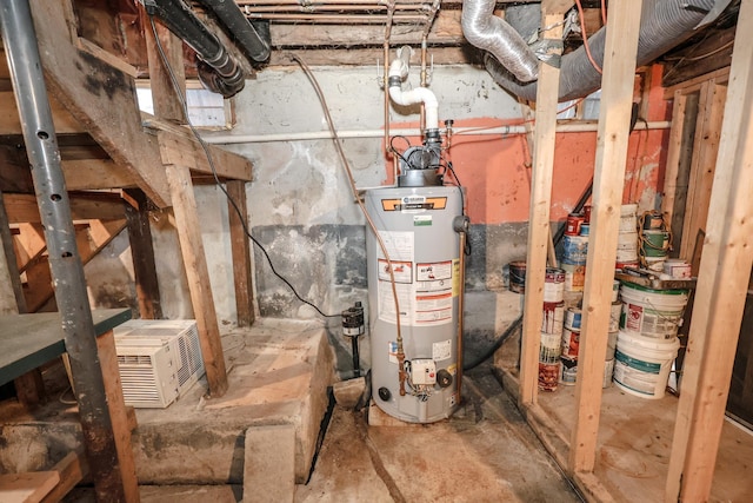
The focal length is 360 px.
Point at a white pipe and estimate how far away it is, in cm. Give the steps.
Location: (378, 134)
Opposite edges: (201, 138), (671, 124)
Size in pixels = sqrt((671 - 201)**2 + (138 - 124)**2) = 470 px
Actual size ~ 301.4 cm
Depth = focal length * actual size / size in pixels = 360 * 301.4 / 470 = 230.9 cm
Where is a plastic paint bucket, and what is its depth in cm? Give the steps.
Location: (644, 365)
Opposite edges: (635, 336), (652, 398)
Size in pixels = sqrt((652 - 635)**2 + (398 - 336)**2) = 64 px
Actual size ~ 37.0 cm
Depth = focal length * actual size / size in pixels = 360 * 37.0 / 64 = 208.1 cm
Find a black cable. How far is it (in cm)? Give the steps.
Location: (213, 170)
Opposite edges: (150, 14), (324, 316)
Size in pixels = sqrt((324 - 150)**2 + (316 - 14)**2) = 349 px
Actual size ~ 163.4 cm
Depth = focal length * actual size / size in pixels = 360 * 163.4 / 349 = 168.6 cm
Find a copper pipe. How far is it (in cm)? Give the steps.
Location: (460, 306)
Opposite edges: (458, 401), (460, 189)
Size in pixels = sqrt((460 - 458)**2 + (401 - 189)**2) = 212 px
Actual size ~ 109.6 cm
Depth = focal length * actual size / size in pixels = 360 * 109.6 / 212 = 186.1 cm
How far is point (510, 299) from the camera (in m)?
2.42
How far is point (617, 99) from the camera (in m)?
1.33
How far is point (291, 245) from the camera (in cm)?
243.3
